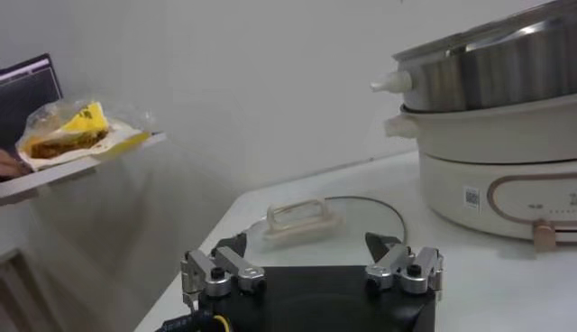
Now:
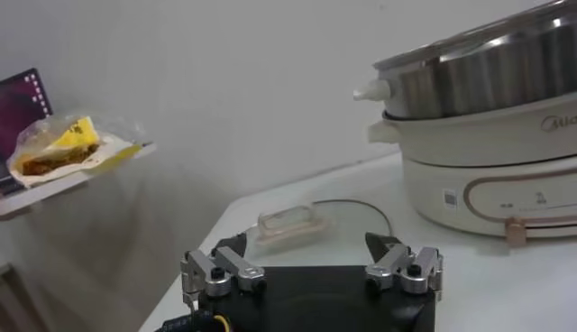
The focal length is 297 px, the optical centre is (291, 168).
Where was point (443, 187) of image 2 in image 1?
[464, 185]
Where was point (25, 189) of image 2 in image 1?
[33, 171]
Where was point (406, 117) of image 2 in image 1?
[426, 110]
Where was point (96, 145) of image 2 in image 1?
[105, 132]
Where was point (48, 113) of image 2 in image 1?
[58, 96]
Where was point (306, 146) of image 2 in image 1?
[318, 142]
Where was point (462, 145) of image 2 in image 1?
[489, 140]
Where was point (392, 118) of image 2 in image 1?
[411, 111]
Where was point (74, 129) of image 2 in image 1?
[84, 114]
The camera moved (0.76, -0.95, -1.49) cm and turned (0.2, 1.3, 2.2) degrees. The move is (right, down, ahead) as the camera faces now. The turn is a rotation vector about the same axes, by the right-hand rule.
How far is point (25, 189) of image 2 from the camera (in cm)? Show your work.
Same point in image 1: (33, 171)
Lens distortion: small
Corrected for the turn = (33, 171) rotated by (-0.2, -1.3, -2.2) degrees = (21, 182)
Shift in y = 182 - 189 = -7 px, too small to triangulate
Depth ~ 43.4 cm
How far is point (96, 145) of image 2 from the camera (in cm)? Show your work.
Same point in image 1: (105, 132)
Lens distortion: small
Corrected for the turn = (105, 132) rotated by (-0.2, -1.3, -2.2) degrees = (94, 140)
Shift in y = 140 - 145 = -5 px, too small to triangulate
Depth ~ 56.2 cm
